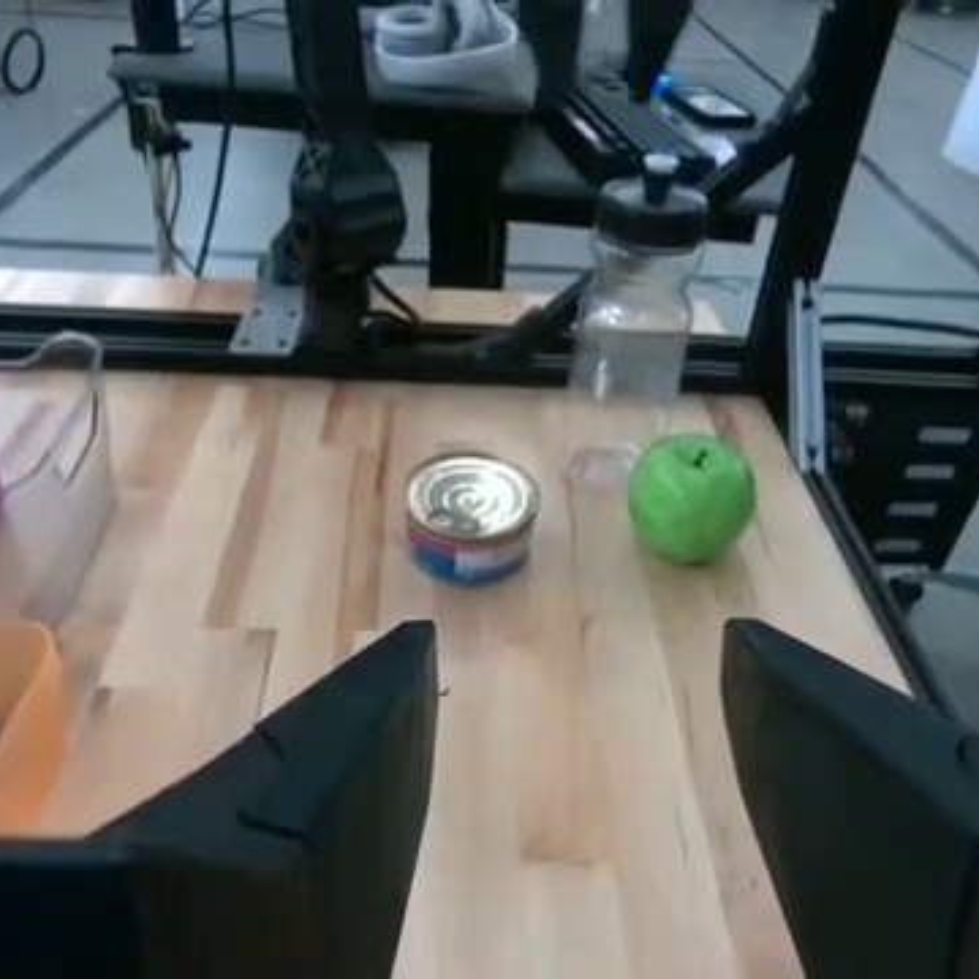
Input: The cap at x=651, y=213 stays where it is. Does the can at x=471, y=490 need to be moved left or right to reach it?
Output: Right.
Input: Relative to the can at x=471, y=490, is the cap at x=651, y=213 up or down in the image?
Output: Up.
Input: Hey, if I nudge the gripper 92 cm forward, are the fingertips going to end up past the cap at x=651, y=213? (yes/no)
Output: Yes.
